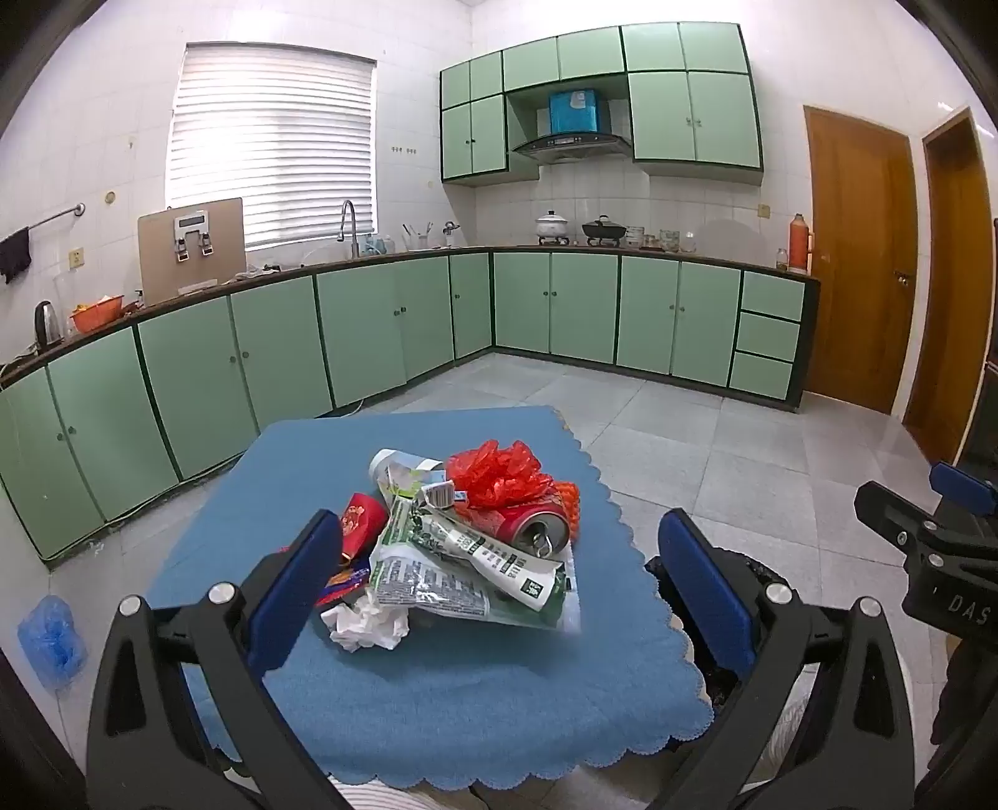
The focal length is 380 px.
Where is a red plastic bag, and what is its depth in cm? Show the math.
Location: (493, 476)
Edge pixels: (463, 490), (536, 458)
Span in pixels = sqrt((536 - 463)^2 + (490 - 458)^2) = 80 px
Physical span: about 7.5 cm
Depth = focal length * physical span / span in pixels = 380 * 7.5 / 80 = 35.6 cm
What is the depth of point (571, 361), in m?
2.529
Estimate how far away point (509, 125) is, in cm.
221.4
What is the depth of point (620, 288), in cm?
213.3
